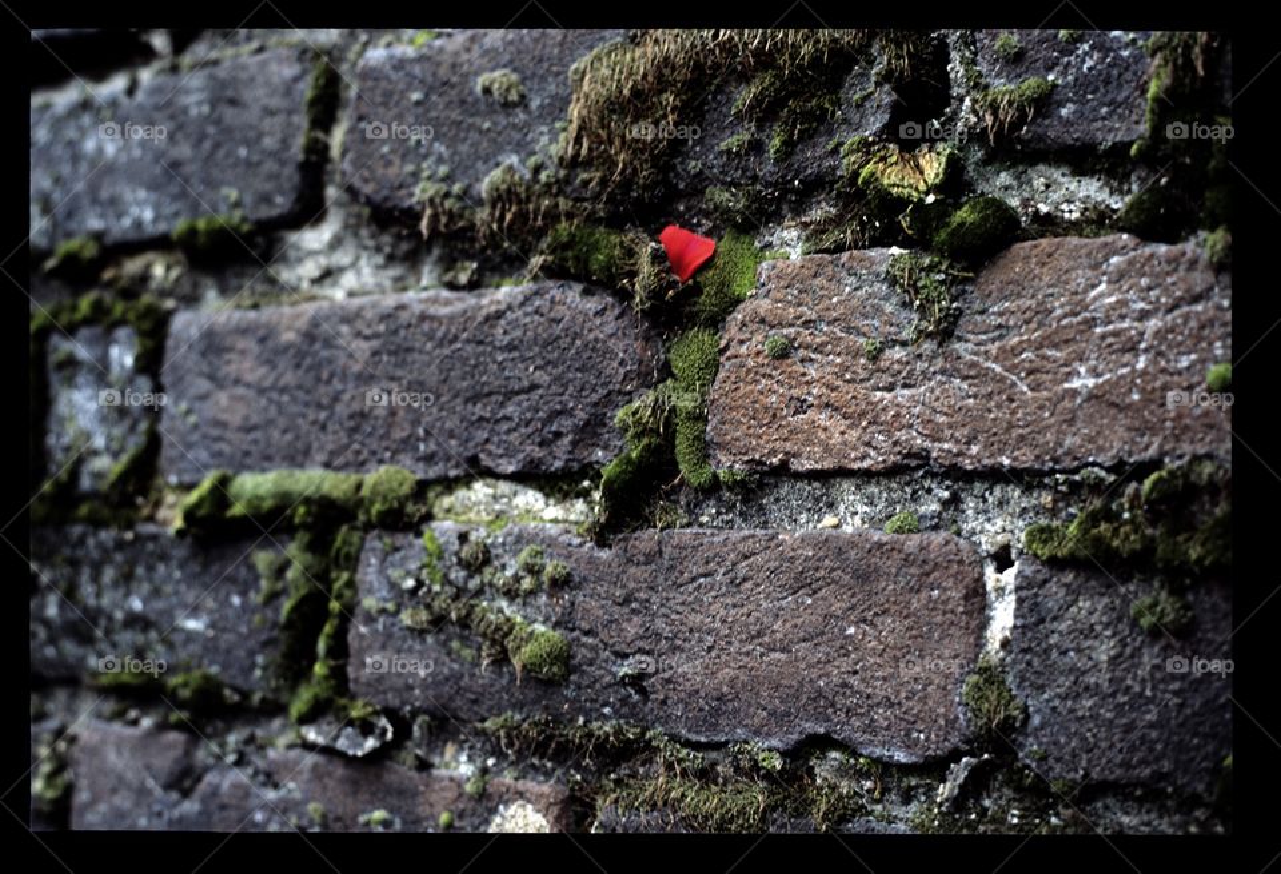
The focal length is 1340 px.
the weathered brick near [701, 635] estimated length - 20 cm
